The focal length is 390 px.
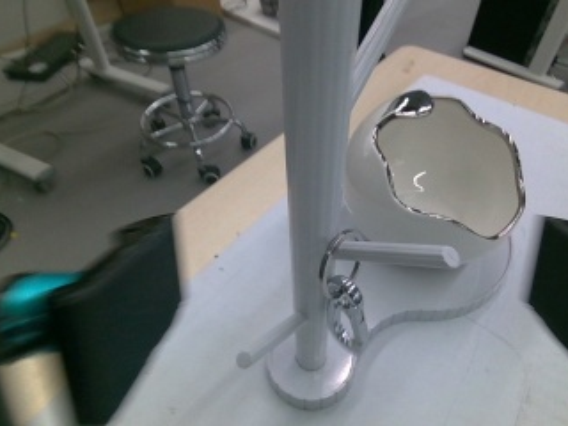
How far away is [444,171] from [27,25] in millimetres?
2165

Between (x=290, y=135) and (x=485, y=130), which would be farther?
(x=485, y=130)

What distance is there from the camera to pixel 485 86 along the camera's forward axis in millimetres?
533

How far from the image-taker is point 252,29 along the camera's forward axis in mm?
2216

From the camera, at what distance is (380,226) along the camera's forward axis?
0.802 ft

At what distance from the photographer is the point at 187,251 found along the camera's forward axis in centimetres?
33.0

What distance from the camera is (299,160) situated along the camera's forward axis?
120 mm

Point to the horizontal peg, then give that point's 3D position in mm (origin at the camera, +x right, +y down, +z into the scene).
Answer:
(402, 256), at (40, 15, 126)

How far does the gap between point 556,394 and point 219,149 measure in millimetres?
1345

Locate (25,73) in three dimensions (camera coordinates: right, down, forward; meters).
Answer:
(-1.111, -0.603, 1.740)

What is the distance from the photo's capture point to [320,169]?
0.396ft

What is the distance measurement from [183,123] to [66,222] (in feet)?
1.62

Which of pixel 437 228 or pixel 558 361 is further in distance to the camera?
pixel 558 361

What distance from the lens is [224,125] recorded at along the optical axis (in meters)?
1.54

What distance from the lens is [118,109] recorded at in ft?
5.57

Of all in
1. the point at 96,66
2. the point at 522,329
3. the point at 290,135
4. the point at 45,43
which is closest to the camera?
the point at 290,135

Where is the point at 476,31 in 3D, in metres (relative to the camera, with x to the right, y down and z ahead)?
(0.957, -0.905, 1.825)

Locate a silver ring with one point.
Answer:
[345,307]

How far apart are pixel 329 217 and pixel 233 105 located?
1.58 metres
